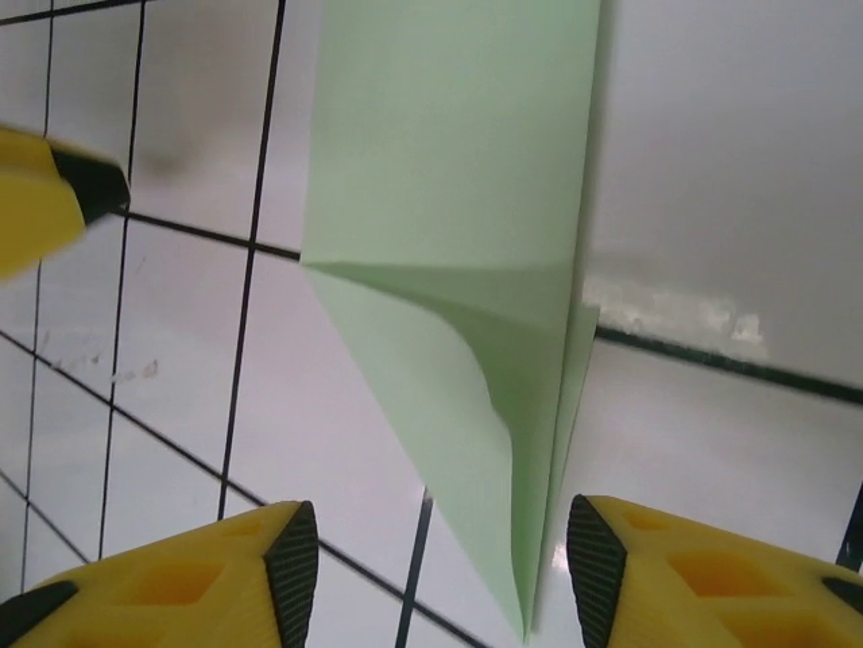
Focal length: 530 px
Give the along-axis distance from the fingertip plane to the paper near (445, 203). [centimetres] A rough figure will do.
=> 9
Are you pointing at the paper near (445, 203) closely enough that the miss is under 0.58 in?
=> nope
